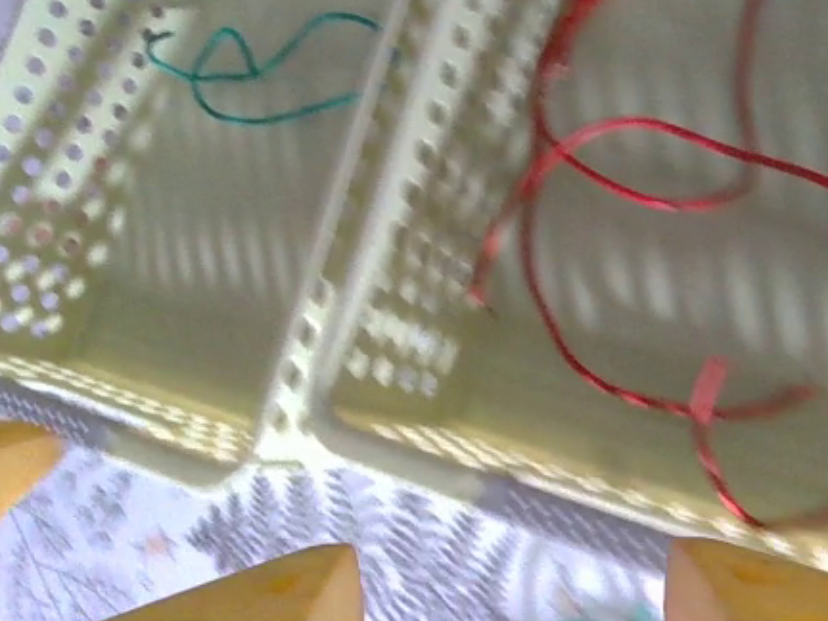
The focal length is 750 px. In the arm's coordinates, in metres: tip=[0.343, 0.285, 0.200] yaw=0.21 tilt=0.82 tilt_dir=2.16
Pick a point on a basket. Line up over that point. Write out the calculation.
Basket: at (445, 393)
Spot straight below the gripper: (704, 543)
Gap right in the image ≈ -0.091 m
Gap up in the image ≈ 0.057 m
Image right, in the arm's axes = (cos(yaw), sin(yaw)) = (cos(0.21), sin(0.21)) = (0.978, 0.208)
Image up, in the arm's axes = (-sin(yaw), cos(yaw)) = (-0.208, 0.978)
Move = gap right × image right + gap up × image up = -0.091 × (0.978, 0.208) + 0.057 × (-0.208, 0.978) = (-0.101, 0.037) m
New position = tip + move = (0.343, 0.285) + (-0.101, 0.037) = (0.242, 0.322) m
Length of the move = √((-0.101)² + 0.037²) = 0.108 m
Lined up before moving (within 0.02 m)? 0.108 ≥ 0.02, so no
